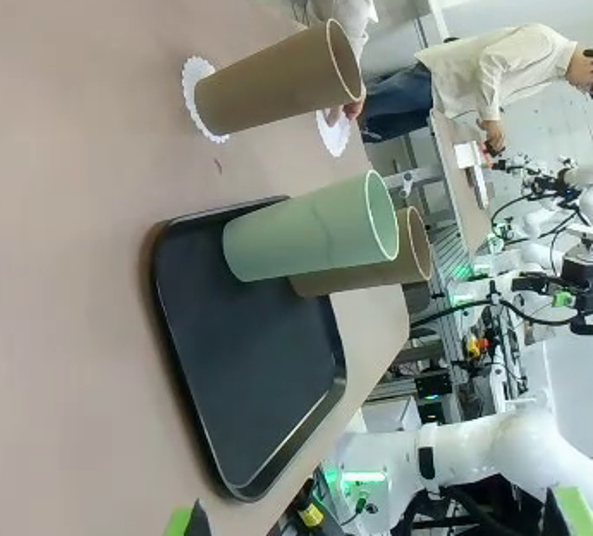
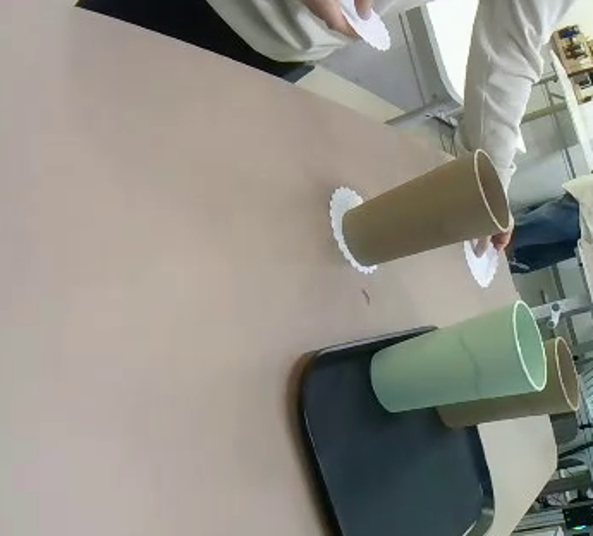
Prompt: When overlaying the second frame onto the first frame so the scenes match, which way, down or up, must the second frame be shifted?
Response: up

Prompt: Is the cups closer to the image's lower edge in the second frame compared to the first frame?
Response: yes

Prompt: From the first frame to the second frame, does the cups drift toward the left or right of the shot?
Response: right

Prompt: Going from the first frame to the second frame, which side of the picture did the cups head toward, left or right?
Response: right

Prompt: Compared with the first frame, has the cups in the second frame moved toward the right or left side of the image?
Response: right

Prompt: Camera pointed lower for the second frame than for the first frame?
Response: no

